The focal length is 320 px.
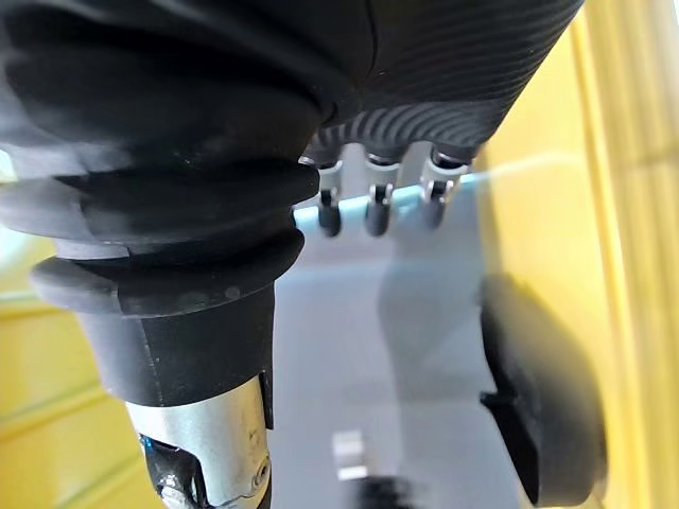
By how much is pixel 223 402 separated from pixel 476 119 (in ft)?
0.353

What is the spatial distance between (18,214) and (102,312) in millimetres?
22

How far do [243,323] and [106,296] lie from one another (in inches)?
1.28

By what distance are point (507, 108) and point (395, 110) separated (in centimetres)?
3.4

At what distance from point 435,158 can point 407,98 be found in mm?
59

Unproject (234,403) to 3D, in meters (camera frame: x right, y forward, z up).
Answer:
(-0.027, 0.090, -0.038)

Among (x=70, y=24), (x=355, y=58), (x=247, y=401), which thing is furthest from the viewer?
(x=247, y=401)

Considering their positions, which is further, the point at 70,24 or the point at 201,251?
the point at 201,251

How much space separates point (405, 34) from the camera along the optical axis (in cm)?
6.6

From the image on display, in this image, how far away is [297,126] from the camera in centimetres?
6.9

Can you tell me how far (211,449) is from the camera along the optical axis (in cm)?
8.6

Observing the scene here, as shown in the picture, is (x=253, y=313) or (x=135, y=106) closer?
(x=135, y=106)

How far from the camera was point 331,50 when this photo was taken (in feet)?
0.200

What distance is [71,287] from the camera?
0.062 metres

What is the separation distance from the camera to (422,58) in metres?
0.074

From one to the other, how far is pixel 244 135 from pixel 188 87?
0.038ft

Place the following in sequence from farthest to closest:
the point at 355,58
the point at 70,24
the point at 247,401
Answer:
the point at 247,401, the point at 355,58, the point at 70,24

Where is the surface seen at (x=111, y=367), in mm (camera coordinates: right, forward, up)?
(-55, 80, -25)

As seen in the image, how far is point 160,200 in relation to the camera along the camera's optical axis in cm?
5.5

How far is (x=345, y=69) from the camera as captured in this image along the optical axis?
6.6 cm

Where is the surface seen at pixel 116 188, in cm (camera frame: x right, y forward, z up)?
(-3.5, 5.3, 1.3)

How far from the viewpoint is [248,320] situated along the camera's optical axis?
0.087m

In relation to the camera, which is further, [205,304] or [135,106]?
[205,304]
